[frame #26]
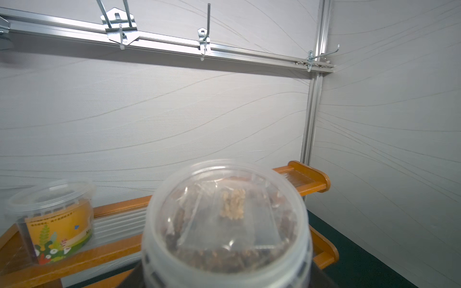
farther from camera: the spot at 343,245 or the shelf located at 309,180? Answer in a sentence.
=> That would be the spot at 343,245.
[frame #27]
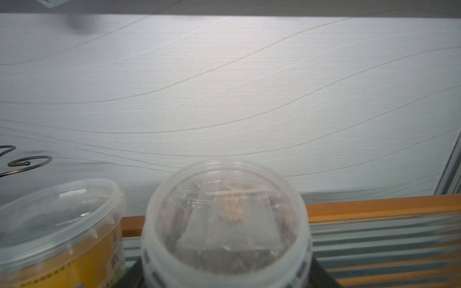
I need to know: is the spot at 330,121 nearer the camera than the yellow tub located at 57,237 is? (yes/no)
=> No
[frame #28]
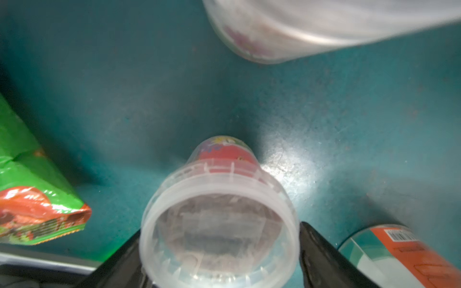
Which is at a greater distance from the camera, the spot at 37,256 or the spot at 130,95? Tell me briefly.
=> The spot at 37,256, I'd say.
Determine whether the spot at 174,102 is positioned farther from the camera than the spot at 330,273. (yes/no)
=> Yes
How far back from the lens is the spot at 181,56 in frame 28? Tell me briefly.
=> Looks like 103 mm.
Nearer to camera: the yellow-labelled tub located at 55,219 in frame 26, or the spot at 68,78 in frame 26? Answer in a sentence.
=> The yellow-labelled tub located at 55,219 in frame 26 is closer.
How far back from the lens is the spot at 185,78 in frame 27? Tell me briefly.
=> Depth: 315 mm.
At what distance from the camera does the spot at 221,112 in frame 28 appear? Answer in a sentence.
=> The depth is 115 mm.
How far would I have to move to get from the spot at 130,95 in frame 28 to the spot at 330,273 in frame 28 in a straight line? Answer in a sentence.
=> It's about 143 mm.
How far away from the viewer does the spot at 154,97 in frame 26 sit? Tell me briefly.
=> Around 425 mm.
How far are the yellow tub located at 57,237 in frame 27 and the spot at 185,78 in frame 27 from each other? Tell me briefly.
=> About 281 mm.
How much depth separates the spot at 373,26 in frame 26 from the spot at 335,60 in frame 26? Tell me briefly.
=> Just about 111 mm.
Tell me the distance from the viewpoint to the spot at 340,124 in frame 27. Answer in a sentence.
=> It's roughly 376 mm from the lens.
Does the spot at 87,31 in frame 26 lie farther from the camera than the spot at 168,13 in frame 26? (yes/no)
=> No
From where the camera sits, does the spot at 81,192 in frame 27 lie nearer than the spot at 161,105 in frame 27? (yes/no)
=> Yes
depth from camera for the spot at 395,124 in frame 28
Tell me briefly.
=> Estimated at 119 mm.
